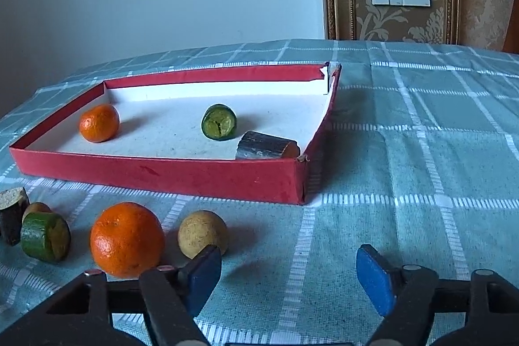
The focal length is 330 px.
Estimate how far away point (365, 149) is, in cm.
26.7
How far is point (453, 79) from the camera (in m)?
0.403
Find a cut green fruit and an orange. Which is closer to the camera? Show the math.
Cut green fruit: at (220, 119), depth ≈ 28.6 cm
Orange: at (126, 235), depth ≈ 15.6 cm
Comparison: 15.6 < 28.6
Closer: orange
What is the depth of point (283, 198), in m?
0.213
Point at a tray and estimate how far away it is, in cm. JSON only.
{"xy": [178, 99], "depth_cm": 38.4}
